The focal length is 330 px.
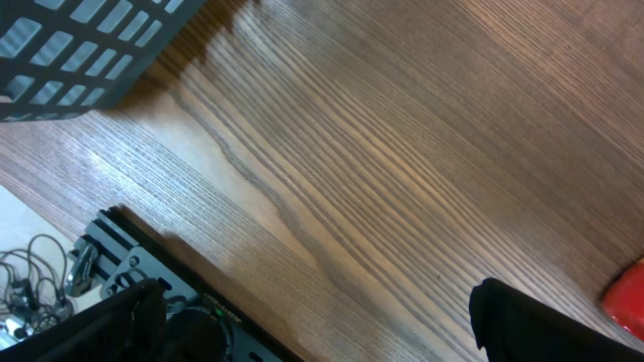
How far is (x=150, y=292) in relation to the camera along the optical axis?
0.089 m

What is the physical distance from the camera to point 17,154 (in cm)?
32.9

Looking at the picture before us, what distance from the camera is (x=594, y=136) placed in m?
0.298

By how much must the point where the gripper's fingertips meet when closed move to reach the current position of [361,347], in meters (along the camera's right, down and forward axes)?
(0.040, 0.134, 0.234)

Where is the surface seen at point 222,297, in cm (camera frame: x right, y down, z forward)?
(-10.2, 11.7, 33.0)

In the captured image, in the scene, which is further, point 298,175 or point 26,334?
point 26,334

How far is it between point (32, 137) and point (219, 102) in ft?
0.647

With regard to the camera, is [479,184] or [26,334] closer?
[479,184]

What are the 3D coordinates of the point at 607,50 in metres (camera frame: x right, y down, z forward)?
(0.256, -0.118, 0.291)

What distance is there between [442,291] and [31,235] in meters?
0.424

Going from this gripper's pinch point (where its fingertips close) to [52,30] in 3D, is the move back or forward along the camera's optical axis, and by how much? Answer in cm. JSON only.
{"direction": "forward", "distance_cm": 8.5}

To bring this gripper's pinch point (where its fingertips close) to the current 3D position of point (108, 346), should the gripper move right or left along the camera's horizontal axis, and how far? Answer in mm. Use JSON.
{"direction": "left", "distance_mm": 48}

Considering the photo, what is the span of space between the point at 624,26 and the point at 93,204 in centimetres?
53.0

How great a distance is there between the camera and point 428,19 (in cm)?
29.7

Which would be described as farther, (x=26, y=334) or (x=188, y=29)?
(x=26, y=334)

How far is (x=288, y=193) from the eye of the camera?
31.7 cm

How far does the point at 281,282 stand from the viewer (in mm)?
327

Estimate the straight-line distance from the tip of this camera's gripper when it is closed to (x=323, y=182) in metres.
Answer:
0.222

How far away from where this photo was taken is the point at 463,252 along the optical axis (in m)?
0.314

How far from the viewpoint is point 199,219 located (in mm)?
325

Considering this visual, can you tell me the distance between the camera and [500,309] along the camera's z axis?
0.087 meters

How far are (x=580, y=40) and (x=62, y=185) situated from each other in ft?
1.694

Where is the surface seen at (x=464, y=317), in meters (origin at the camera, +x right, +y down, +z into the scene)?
(0.140, 0.134, 0.320)

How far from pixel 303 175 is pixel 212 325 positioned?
158 mm

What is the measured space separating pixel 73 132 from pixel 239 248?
8.00 inches
